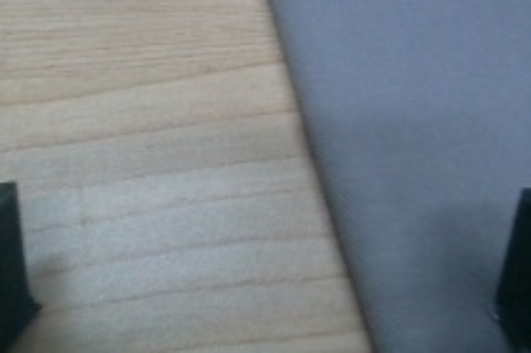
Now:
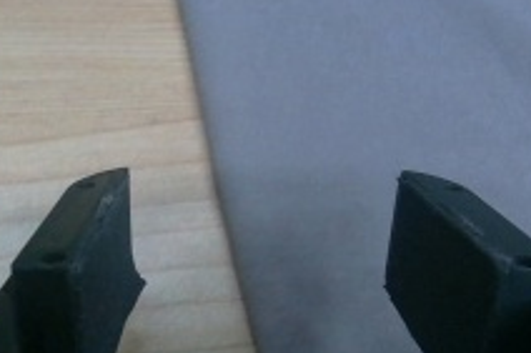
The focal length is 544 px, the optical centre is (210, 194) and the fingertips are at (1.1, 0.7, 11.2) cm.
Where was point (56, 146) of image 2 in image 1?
[97, 101]
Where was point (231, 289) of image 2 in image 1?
[323, 264]
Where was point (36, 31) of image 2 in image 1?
out of view
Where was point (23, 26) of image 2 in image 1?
out of view
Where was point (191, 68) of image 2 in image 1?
[262, 7]
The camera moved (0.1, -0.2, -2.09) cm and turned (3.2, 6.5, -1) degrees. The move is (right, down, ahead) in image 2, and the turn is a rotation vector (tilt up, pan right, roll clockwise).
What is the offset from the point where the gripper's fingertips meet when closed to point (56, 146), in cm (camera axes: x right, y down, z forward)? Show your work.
Match in image 1: (97, 101)
Lens distortion: small
With the camera's turn undone = (97, 101) rotated by (-3.2, -6.5, 1) degrees = (33, 127)
Shift in x = 33 − 56 = -23 px
Pixels from centre = 33 − 210 = -177 px
Depth = (focal length × move right − pixels from centre × move ahead) / shift = (544 × 0.1 − (-177) × (-2.09)) / (-23) = (54.4 − 369.93) / (-23) = -315.53 / (-23) = 13.7 cm
Right of the camera = (x − centre x) × depth / focal length = (56 − 210) × 13.7 / 544 = -3.9 cm
Down from the camera = (y − centre y) × depth / focal length = (146 − 194) × 13.7 / 544 = -1.2 cm
From the fingertips = (right, down, depth) − fingertips = (-3.9, -1.2, 13.7) − (1.1, 0.7, 11.2) = (-5.0, -1.9, 2.5) cm
Between the fingers? no
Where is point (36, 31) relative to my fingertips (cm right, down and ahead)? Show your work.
Match in image 1: out of view, so can't triangulate
Depth ≈ 15.2 cm
Right of the camera = (x − centre x) × depth / focal length = (36 − 210) × 15.2 / 544 = -4.9 cm
Down from the camera = (y − centre y) × depth / focal length = (31 − 194) × 15.2 / 544 = -4.6 cm
From the fingertips = (right, down, depth) − fingertips = (-4.9, -4.6, 15.2) − (1.1, 0.7, 11.2) = (-6.0, -5.3, 4.0) cm
Between the fingers? no
